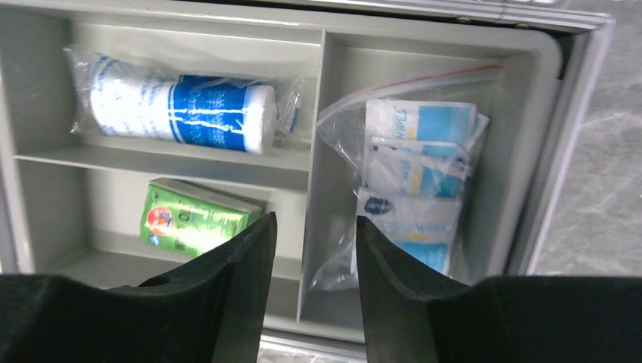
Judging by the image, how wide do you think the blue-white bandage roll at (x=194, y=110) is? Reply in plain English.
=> Edge to edge, the blue-white bandage roll at (x=194, y=110) spans 2.9 cm.
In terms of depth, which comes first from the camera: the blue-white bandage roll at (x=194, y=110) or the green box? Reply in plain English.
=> Between the green box and the blue-white bandage roll at (x=194, y=110), the nearer to the camera turns out to be the blue-white bandage roll.
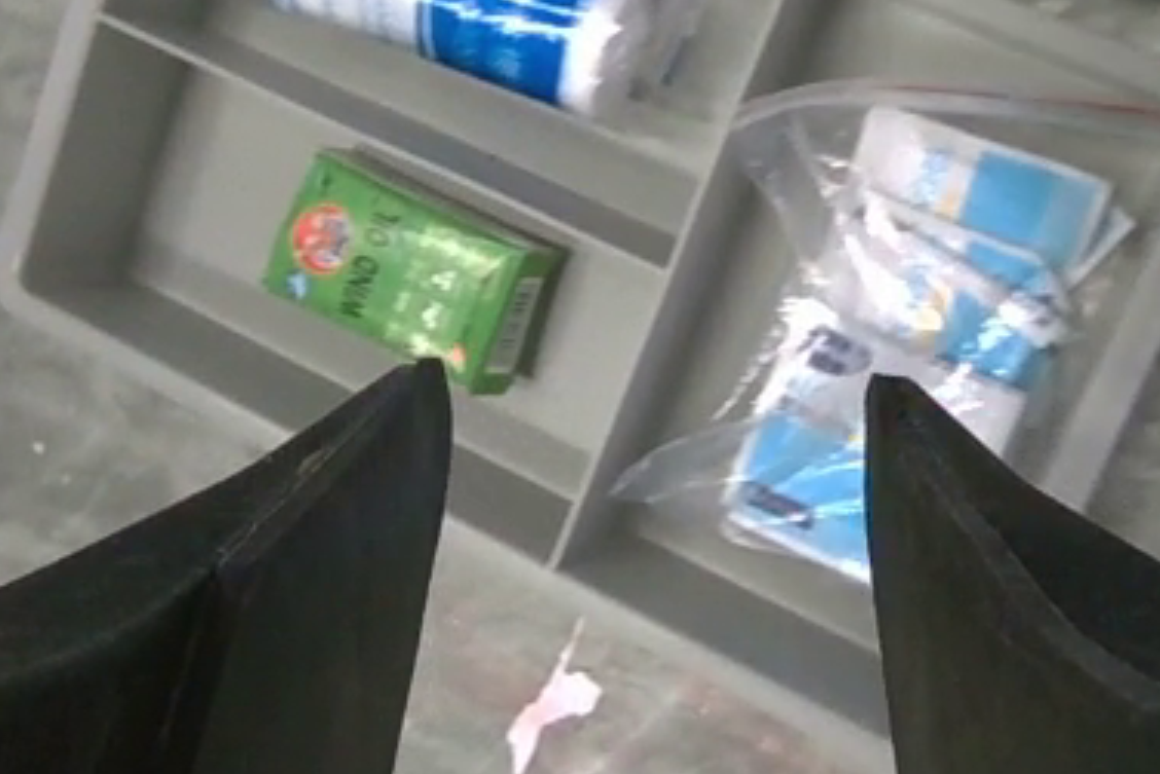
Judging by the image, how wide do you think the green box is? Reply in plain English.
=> Edge to edge, the green box spans 3.4 cm.
